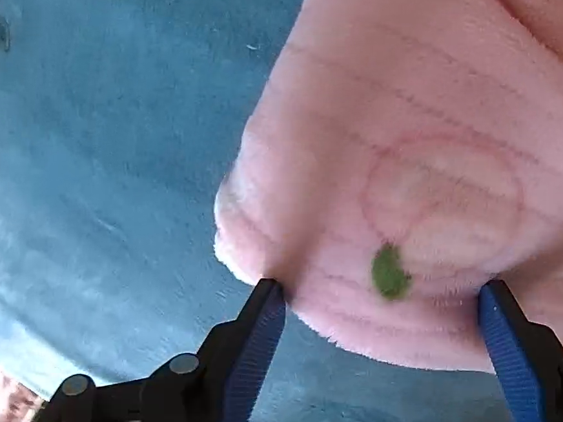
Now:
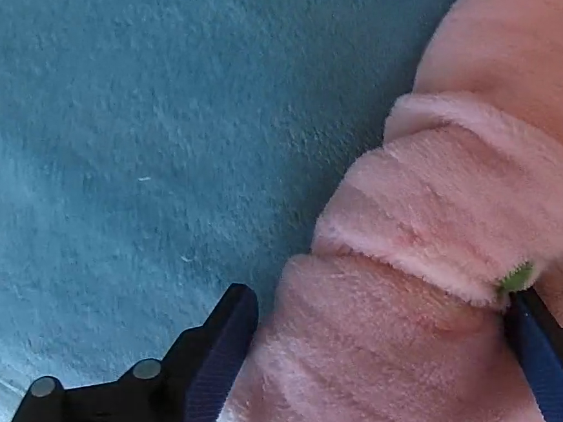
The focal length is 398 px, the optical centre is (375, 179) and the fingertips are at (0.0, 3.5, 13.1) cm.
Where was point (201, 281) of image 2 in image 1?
[265, 65]
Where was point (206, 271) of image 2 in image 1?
[269, 56]
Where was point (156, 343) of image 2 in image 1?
[230, 139]
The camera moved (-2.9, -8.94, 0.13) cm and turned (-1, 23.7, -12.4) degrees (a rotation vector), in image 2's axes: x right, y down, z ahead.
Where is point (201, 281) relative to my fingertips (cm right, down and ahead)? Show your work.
In image 1: (265, 65)
Lens distortion: noticeable, but triangulation still works here
With the camera's turn undone = (265, 65) rotated by (1, -23.7, 12.4) degrees = (90, -16)
Disparity in y = -16 - 281 = -297 px
Pixels from centre = -16 - 179 = -195 px
Depth = (focal length * move down - pixels from centre * move ahead) / disparity = (398 * (-8.94) - (-195) * 0.13) / (-297) = (-3558.12 - (-25.35)) / (-297) = -3532.77 / (-297) = 11.9 cm
Right of the camera ≈ -5.7 cm
Down from the camera ≈ 3.3 cm
From the fingertips = (right, down, depth) - fingertips = (-5.7, 3.3, 11.9) - (0.0, 3.5, 13.1) = (-5.7, -0.2, -1.2) cm
Between the fingers? no
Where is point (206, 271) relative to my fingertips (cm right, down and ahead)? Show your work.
In image 1: (269, 56)
Lens distortion: noticeable, but triangulation still works here
With the camera's turn undone = (269, 56) rotated by (1, -23.7, 12.4) degrees = (98, -24)
Disparity in y = -24 - 271 = -295 px
Pixels from centre = -24 - 179 = -203 px
Depth = (focal length * move down - pixels from centre * move ahead) / disparity = (398 * (-8.94) - (-203) * 0.13) / (-295) = (-3558.12 - (-26.39)) / (-295) = -3531.73 / (-295) = 12.0 cm
Right of the camera ≈ -5.5 cm
Down from the camera ≈ 3.0 cm
From the fingertips = (right, down, depth) - fingertips = (-5.5, 3.0, 12.0) - (0.0, 3.5, 13.1) = (-5.5, -0.5, -1.1) cm
Between the fingers? no
